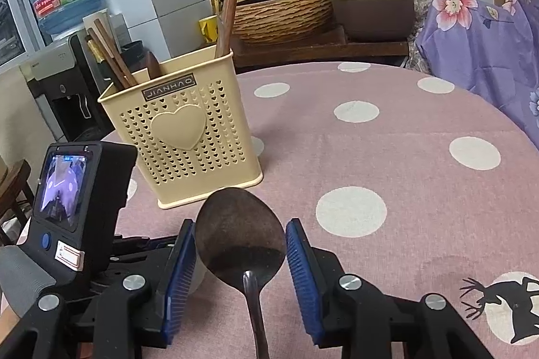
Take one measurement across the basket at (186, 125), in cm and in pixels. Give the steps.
Real span ≈ 16.7 cm
Opposite edges: (161, 63), (199, 199)
Span in the image = sqrt((199 - 161)^2 + (199 - 63)^2) = 141 px
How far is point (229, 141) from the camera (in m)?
0.310
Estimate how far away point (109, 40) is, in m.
0.304
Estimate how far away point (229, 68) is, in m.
0.266
